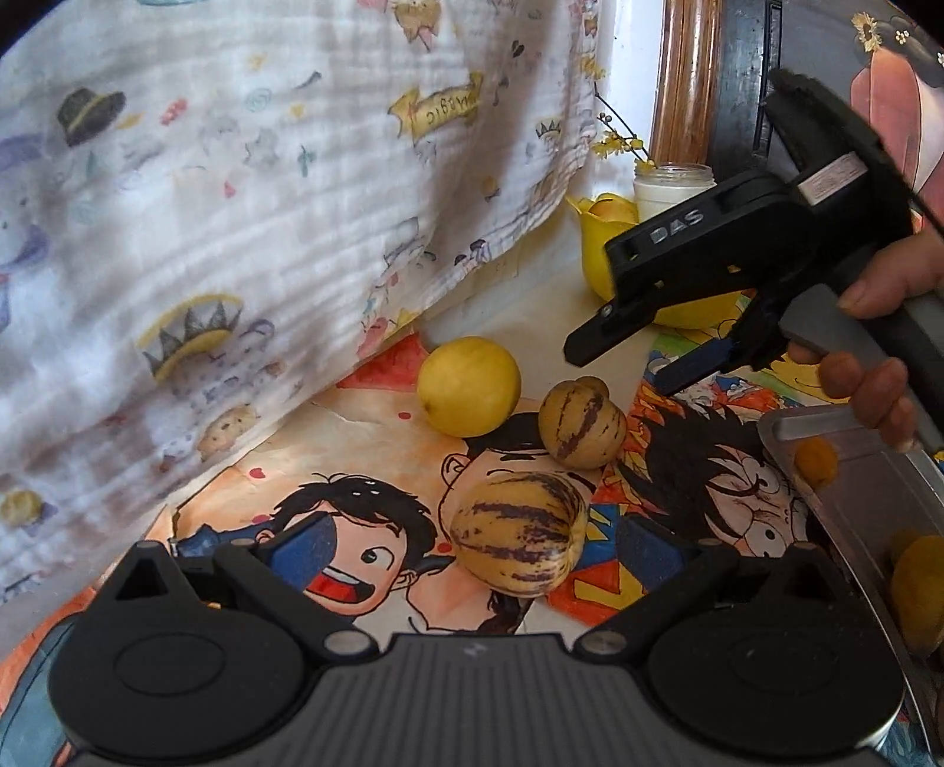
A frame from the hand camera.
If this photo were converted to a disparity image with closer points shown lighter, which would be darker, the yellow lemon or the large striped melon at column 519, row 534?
the yellow lemon

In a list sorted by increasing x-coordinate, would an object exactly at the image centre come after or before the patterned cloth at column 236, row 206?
after

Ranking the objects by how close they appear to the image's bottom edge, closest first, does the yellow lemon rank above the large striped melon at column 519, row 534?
no

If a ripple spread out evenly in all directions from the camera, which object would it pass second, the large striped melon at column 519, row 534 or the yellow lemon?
the yellow lemon

